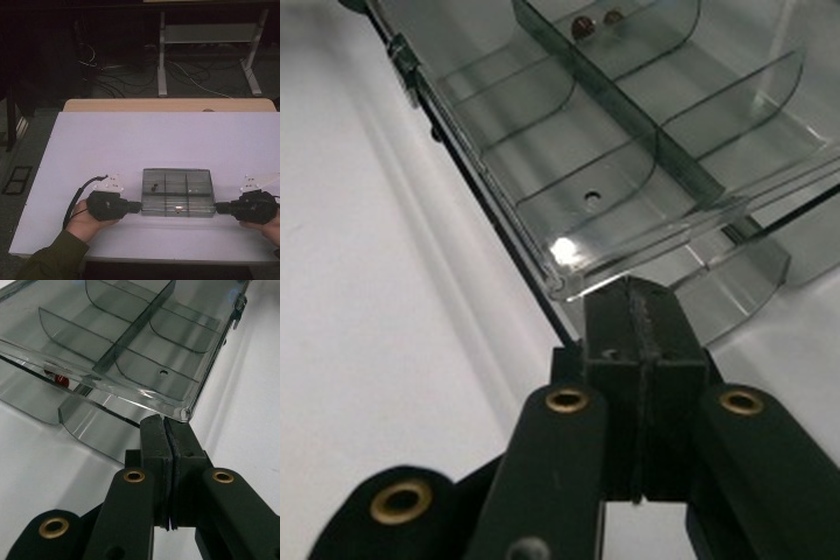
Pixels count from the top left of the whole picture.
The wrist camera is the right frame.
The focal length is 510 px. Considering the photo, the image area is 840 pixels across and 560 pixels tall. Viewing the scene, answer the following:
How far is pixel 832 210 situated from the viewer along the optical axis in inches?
4.70

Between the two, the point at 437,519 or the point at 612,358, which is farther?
the point at 612,358

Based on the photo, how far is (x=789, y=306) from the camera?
0.148m

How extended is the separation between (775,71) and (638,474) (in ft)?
0.526

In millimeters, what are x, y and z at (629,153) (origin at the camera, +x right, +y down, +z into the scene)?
(26, -47, 187)

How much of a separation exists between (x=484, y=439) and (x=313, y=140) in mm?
175

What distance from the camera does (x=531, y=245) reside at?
10.5 cm

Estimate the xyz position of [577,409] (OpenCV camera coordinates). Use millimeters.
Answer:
(2, 17, 66)

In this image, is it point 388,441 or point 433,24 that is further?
point 433,24

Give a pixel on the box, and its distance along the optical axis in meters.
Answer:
[684,105], 0.198 meters

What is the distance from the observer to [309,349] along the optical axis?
17.8 cm

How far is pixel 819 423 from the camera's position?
0.424 feet

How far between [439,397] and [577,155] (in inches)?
4.07

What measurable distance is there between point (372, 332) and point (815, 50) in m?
0.177

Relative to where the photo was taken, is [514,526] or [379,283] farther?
[379,283]

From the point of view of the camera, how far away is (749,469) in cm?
5.5

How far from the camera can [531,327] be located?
0.163 metres

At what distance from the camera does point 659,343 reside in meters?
0.077
